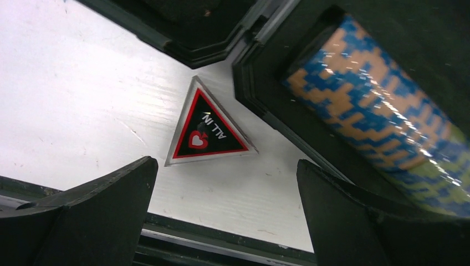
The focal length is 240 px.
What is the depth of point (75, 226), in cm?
7.5
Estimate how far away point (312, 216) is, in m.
0.12
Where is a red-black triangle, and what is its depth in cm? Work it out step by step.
Pixel: (209, 138)
Edge pixels: (203, 91), (210, 154)
Span in the image = √((210 − 203)² + (154 − 91)²) = 63 px
Actual span ≈ 4.8 cm
Distance = focal length × actual span / span in the image = 240 × 4.8 / 63 = 18.3 cm
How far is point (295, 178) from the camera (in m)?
0.19
